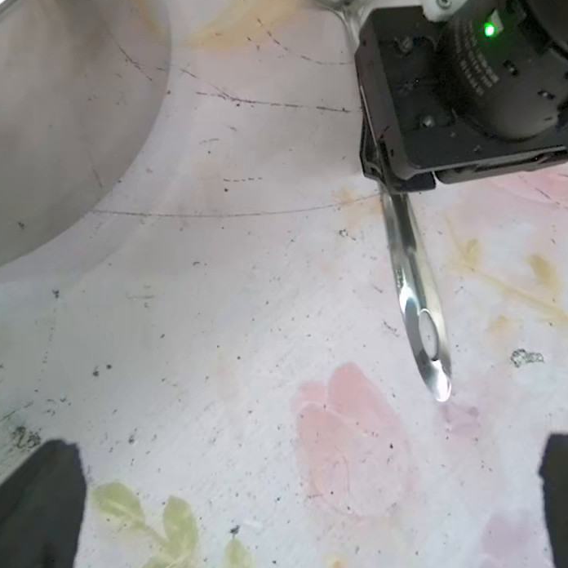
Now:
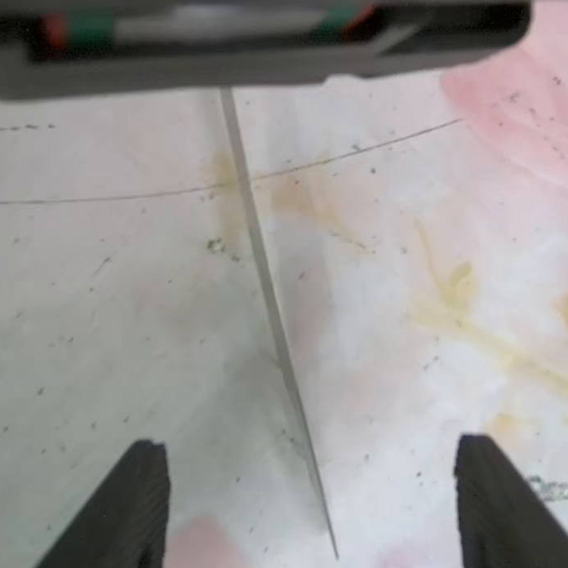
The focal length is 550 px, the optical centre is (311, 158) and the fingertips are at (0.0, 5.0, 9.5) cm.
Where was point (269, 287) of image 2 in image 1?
[372, 252]
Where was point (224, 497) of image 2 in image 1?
[358, 354]
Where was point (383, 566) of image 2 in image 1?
[442, 391]
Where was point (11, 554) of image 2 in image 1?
[260, 376]
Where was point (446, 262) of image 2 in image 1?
[463, 238]
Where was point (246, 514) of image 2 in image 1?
[370, 362]
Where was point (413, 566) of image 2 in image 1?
[458, 392]
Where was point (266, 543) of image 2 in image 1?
[381, 377]
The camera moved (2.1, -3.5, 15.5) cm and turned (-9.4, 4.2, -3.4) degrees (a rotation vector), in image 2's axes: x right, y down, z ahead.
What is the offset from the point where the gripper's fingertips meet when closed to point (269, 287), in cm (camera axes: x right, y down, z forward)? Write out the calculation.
Same point in image 1: (372, 252)
Lens distortion: small
Corrected for the turn = (372, 252) rotated by (9.4, -4.2, 3.4) degrees = (328, 163)
Disparity in y = 163 − 287 = -124 px
Pixels from centre = 163 − 158 = 5 px
Depth = (focal length × move down − pixels from centre × move ahead) ÷ disparity = (550 × (-3.5) − 5 × 15.5) ÷ (-124) = (-1925 − 77.5) ÷ (-124) = -2002.5 ÷ (-124) = 16.1 cm
Right of the camera ≈ -1.2 cm
Down from the camera ≈ 3.5 cm
From the fingertips = (right, down, depth) − fingertips = (-1.2, 3.5, 16.1) − (0.0, 5.0, 9.5) = (-1.2, -1.5, 6.6) cm
Between the fingers? no
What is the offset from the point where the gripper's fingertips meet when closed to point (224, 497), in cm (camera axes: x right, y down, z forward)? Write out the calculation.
Same point in image 1: (358, 354)
Lens distortion: small
Corrected for the turn = (358, 354) rotated by (9.4, -4.2, 3.4) degrees = (308, 258)
Disparity in y = 258 − 497 = -239 px
Pixels from centre = 258 − 158 = 100 px
Depth = (focal length × move down − pixels from centre × move ahead) ÷ disparity = (550 × (-3.5) − 100 × 15.5) ÷ (-239) = (-1925 − 1550) ÷ (-239) = -3475 ÷ (-239) = 14.5 cm
Right of the camera ≈ -2.3 cm
Down from the camera ≈ 8.4 cm
From the fingertips = (right, down, depth) − fingertips = (-2.3, 8.4, 14.5) − (0.0, 5.0, 9.5) = (-2.3, 3.4, 5.0) cm
Between the fingers? no
